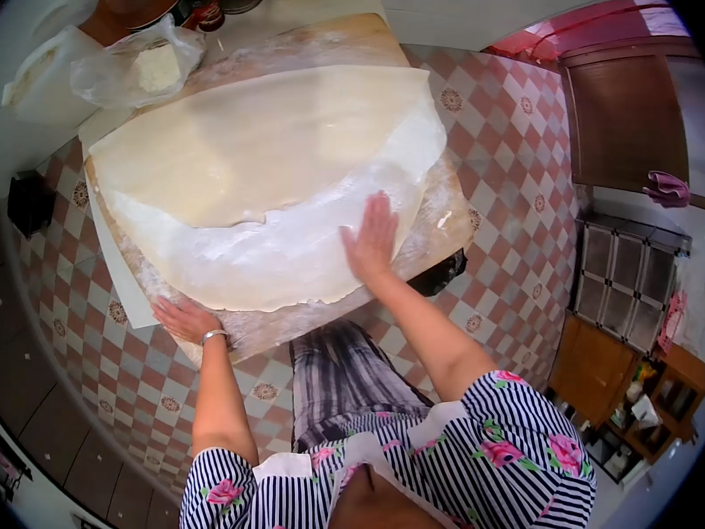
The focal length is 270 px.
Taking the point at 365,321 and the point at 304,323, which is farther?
the point at 365,321

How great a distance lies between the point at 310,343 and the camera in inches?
32.49

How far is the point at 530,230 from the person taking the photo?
1.431 metres

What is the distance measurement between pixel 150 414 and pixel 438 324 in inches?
66.55

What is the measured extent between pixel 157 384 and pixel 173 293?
110.4 cm

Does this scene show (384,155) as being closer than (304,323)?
Yes

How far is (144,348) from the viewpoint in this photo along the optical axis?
100.7 cm

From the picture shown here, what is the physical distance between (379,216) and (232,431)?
0.454 meters

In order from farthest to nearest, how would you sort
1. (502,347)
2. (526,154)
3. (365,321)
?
(502,347) > (526,154) > (365,321)

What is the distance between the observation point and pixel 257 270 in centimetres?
50.4

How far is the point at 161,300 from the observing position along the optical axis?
46.6 centimetres

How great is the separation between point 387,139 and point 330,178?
144mm

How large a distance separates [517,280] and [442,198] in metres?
1.292

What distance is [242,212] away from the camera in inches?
18.27

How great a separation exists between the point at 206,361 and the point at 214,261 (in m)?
0.195

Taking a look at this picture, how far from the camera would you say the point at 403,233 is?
56.2cm

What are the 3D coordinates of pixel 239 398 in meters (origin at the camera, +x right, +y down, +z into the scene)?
(-0.193, 0.238, 0.404)

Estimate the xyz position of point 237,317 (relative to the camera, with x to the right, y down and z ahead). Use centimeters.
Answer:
(-24.1, 11.4, 52.7)

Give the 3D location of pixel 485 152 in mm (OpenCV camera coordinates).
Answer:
(696, -565, 1190)

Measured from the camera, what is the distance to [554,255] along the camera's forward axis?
5.186 feet

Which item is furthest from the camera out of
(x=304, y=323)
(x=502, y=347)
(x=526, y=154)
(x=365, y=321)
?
(x=502, y=347)

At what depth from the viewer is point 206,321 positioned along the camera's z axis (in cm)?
48.5
